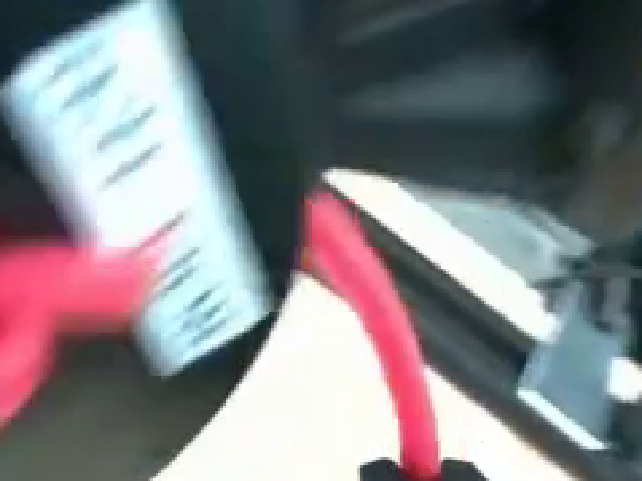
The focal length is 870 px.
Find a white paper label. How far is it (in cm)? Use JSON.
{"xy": [100, 100], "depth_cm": 5.7}
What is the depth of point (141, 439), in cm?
8.1
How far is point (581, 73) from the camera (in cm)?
9.8
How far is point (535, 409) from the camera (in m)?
0.469
